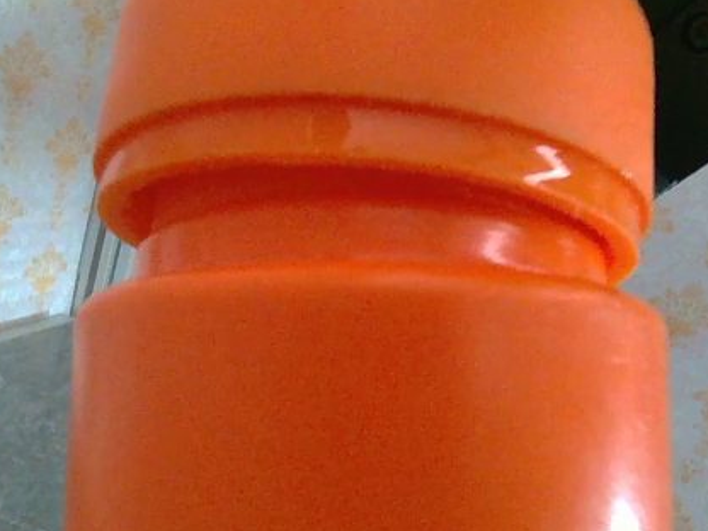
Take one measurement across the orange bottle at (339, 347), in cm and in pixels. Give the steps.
True size ≈ 5.1 cm
Endpoints: (77, 347), (664, 347)
Size in the image = 664 - 77 = 587 px
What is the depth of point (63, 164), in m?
0.629
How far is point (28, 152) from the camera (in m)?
0.582
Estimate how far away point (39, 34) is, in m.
0.543
